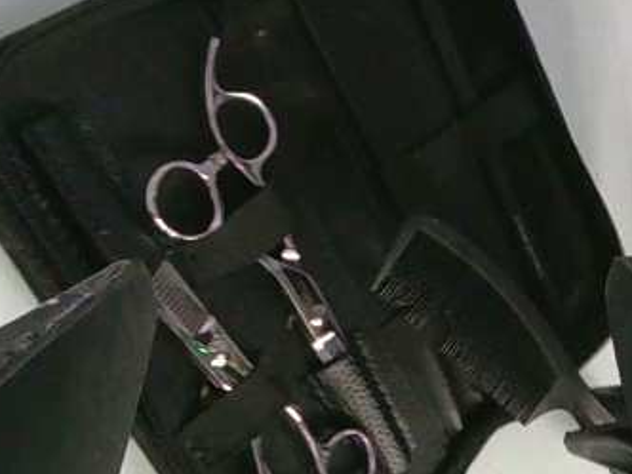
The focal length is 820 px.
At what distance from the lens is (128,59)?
0.816ft

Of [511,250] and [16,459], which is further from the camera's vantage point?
[511,250]

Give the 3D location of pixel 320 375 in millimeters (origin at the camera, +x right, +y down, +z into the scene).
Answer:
(2, 47, 288)

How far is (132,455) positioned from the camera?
261mm

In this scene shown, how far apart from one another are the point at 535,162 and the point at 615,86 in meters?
0.104

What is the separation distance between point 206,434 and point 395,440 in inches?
3.03

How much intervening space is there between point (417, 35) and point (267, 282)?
4.39 inches

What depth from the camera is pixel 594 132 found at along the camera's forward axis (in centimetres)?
39.6

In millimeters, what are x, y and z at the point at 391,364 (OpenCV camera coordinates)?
(29, 47, 309)

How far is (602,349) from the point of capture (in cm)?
35.4

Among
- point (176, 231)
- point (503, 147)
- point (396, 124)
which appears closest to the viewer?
point (176, 231)

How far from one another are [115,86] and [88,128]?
0.62 inches

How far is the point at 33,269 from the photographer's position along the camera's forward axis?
0.233 meters

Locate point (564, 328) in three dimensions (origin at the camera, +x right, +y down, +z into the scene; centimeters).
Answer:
(10.8, 3.9, 35.0)

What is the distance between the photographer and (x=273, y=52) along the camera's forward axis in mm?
278

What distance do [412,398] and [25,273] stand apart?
15.1 cm

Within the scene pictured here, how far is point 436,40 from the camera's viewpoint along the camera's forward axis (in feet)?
1.018

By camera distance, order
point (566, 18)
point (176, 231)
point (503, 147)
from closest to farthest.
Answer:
1. point (176, 231)
2. point (503, 147)
3. point (566, 18)

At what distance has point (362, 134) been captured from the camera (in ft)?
0.972

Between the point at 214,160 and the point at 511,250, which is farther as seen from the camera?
the point at 511,250

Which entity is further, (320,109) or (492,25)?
(492,25)

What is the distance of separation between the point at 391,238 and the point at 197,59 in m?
0.098

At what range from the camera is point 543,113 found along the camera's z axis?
0.336 m
